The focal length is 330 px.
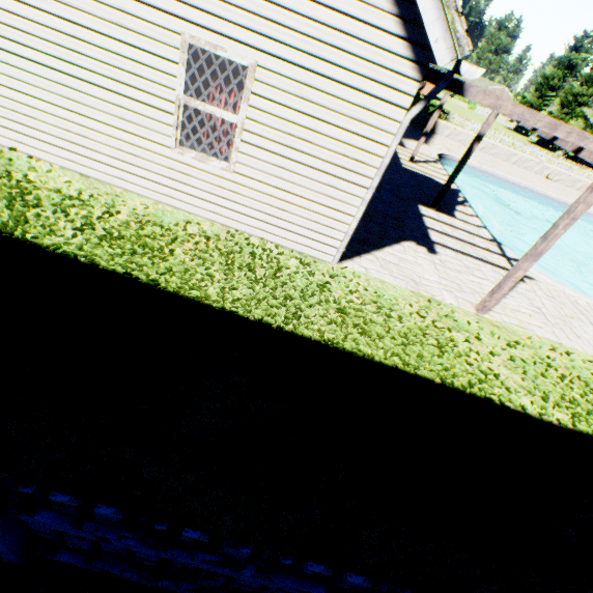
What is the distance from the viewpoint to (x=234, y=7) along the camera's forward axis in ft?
13.0

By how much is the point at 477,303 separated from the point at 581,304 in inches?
154

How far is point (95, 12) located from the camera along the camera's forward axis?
4.15m

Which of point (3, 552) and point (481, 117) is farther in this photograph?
point (481, 117)

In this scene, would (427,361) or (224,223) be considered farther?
(224,223)

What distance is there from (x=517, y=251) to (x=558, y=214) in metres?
4.72

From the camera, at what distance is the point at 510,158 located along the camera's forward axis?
74.4 ft

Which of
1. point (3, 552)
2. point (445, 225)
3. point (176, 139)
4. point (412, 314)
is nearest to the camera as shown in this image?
point (3, 552)

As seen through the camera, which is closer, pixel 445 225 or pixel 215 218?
pixel 215 218

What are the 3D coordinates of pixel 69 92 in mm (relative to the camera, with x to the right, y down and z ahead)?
(-3398, -3058, 4790)

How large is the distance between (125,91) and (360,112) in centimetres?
340

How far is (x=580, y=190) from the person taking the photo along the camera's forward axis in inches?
923

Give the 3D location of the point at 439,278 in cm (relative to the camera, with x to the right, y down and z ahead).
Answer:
(301, -40, 712)

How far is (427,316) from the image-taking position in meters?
5.91

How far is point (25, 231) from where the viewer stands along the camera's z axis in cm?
405

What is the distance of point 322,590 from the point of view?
1.74 m

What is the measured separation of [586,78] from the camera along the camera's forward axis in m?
37.4

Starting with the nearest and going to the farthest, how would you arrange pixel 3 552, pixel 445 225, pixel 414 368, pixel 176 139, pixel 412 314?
pixel 3 552
pixel 414 368
pixel 176 139
pixel 412 314
pixel 445 225

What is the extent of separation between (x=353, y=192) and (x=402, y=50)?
187 centimetres

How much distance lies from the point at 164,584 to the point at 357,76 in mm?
5422

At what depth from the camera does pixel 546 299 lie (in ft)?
26.8

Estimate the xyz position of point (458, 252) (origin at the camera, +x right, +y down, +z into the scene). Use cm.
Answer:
(410, -114, 852)

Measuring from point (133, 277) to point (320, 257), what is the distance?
320 cm
